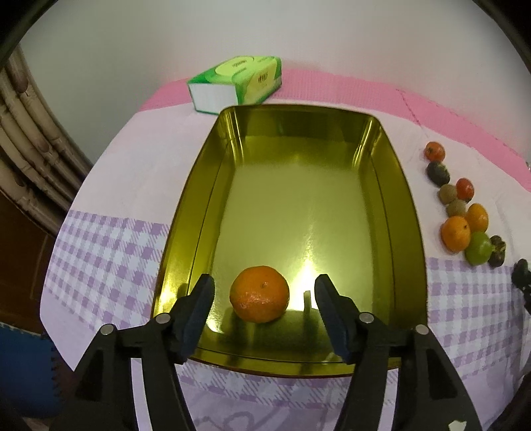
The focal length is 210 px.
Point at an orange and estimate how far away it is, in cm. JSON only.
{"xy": [259, 295], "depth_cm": 12.4}
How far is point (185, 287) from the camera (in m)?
0.144
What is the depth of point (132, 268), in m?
0.170
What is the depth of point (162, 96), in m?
0.350
